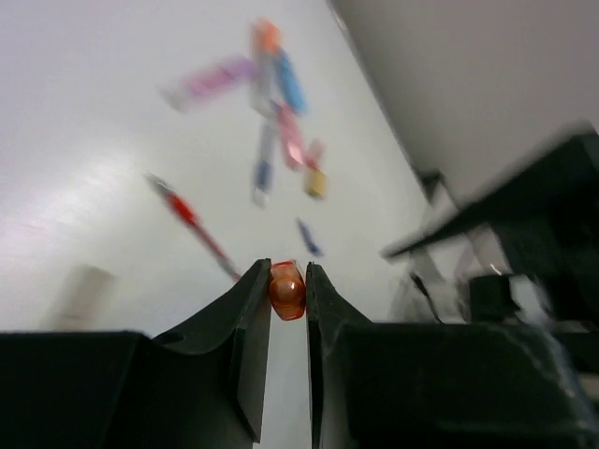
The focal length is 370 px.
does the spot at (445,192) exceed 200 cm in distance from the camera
no
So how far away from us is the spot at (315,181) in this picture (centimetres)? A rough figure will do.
48 cm
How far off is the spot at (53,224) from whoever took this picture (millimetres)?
259 mm
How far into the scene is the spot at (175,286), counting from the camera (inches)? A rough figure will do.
13 in
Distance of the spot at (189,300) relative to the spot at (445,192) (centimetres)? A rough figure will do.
67 cm
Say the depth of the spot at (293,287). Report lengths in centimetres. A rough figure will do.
13 cm
